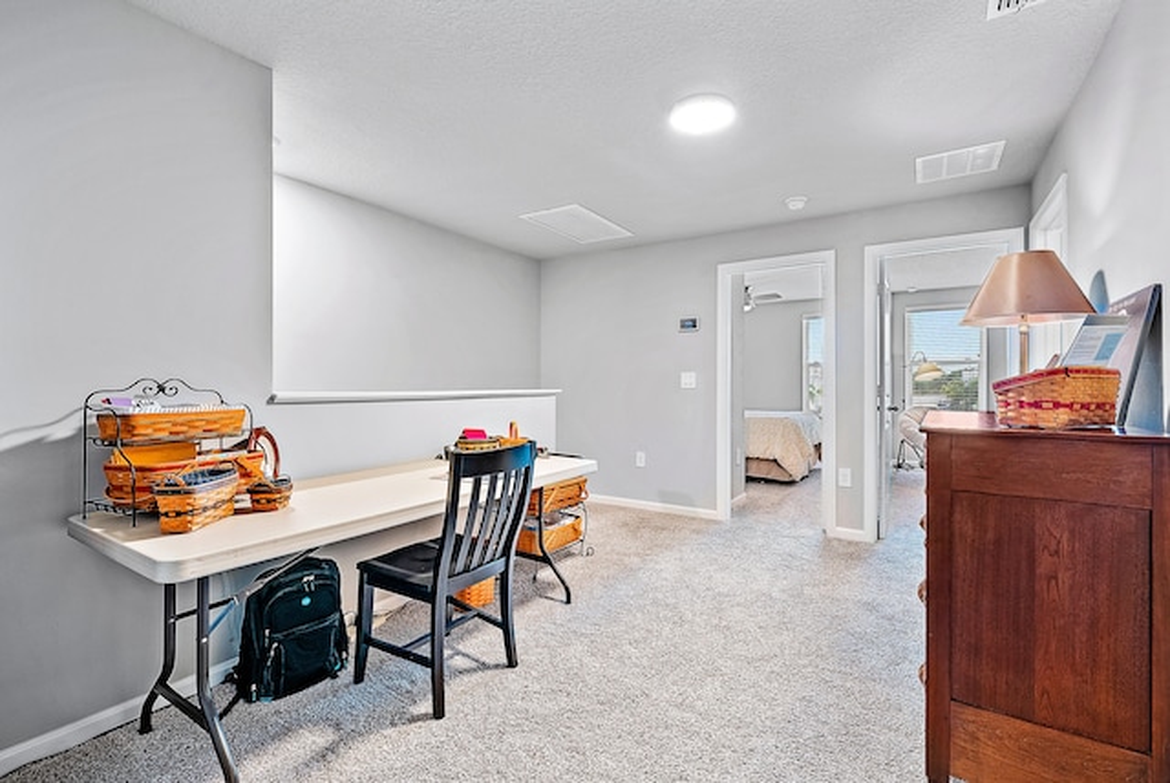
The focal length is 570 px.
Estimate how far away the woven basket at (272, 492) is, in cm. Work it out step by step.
Edge pixels: (246, 491), (292, 491)
Actual span ≈ 14.3 cm
Apparent span = 292 - 246 = 46 px
Distance = focal length * actual span / apparent span = 570 * 14.3 / 46 = 177.2 cm
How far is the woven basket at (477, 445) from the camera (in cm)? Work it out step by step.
Edge pixels: (454, 445), (500, 443)
Actual span ≈ 19.4 cm
Apparent span = sqrt((500 - 454)^2 + (445 - 443)^2) = 46 px
Distance = focal length * actual span / apparent span = 570 * 19.4 / 46 = 240.4 cm
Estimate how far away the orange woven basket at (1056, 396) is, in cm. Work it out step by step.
Edge pixels: (993, 395), (1119, 395)
Actual span ≈ 29.4 cm
Apparent span = 1119 - 993 = 126 px
Distance = focal length * actual span / apparent span = 570 * 29.4 / 126 = 133.0 cm
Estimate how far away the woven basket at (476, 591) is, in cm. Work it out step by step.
Edge pixels: (455, 598), (496, 581)
Actual span ≈ 20.2 cm
Apparent span = sqrt((496 - 455)^2 + (598 - 581)^2) = 44 px
Distance = focal length * actual span / apparent span = 570 * 20.2 / 44 = 261.7 cm
